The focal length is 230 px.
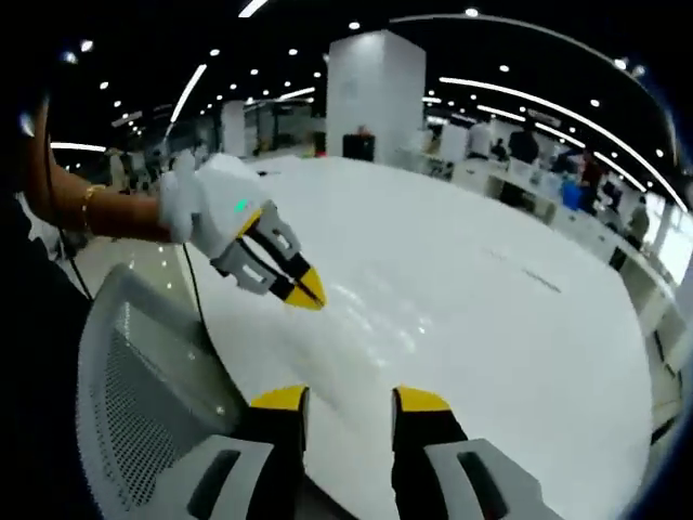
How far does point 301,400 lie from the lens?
86 millimetres

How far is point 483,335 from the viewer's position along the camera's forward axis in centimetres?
29.5

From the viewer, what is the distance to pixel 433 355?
10.67 inches

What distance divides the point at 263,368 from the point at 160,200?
0.216 meters

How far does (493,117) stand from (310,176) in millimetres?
5011

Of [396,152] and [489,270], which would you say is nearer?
[489,270]

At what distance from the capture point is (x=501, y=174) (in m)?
1.848

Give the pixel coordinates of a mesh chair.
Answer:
(130, 401)

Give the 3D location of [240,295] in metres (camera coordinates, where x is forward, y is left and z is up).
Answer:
(0.349, 0.173, -0.030)

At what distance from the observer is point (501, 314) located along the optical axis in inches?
12.92

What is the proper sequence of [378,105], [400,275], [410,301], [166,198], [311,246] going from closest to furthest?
[166,198] < [410,301] < [400,275] < [311,246] < [378,105]

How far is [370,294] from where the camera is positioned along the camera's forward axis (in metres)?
0.366

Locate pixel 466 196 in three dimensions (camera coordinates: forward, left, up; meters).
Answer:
(0.901, -0.547, 0.367)

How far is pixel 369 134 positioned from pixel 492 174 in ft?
4.632

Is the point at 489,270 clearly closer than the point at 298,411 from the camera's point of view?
No

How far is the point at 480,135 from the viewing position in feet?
9.443

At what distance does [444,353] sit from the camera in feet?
0.898

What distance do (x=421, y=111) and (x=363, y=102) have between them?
95.4 cm
